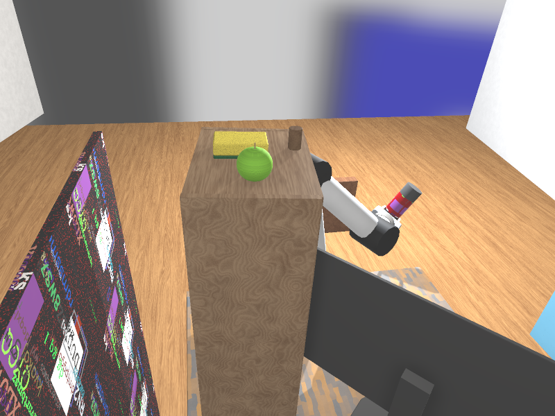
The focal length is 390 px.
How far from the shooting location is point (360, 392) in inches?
33.65

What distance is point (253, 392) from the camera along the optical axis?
86.3cm

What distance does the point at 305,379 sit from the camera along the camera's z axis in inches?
40.15

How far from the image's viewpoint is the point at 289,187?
0.632 meters

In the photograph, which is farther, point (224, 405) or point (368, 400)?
point (368, 400)

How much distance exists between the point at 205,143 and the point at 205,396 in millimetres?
556

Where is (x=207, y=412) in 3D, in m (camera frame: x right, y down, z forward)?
(-0.161, 0.472, 0.895)

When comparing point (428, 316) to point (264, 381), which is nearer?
point (428, 316)

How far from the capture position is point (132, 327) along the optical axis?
117.6 cm

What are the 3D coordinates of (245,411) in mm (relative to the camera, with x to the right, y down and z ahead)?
(-75, 474, 902)

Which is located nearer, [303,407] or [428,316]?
[428,316]

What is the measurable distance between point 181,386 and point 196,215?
5.558 ft

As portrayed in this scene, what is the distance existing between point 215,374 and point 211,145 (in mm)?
480

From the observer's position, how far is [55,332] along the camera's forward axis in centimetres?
58.3

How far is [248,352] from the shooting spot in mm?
790

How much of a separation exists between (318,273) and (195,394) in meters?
0.479

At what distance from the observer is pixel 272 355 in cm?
79.9
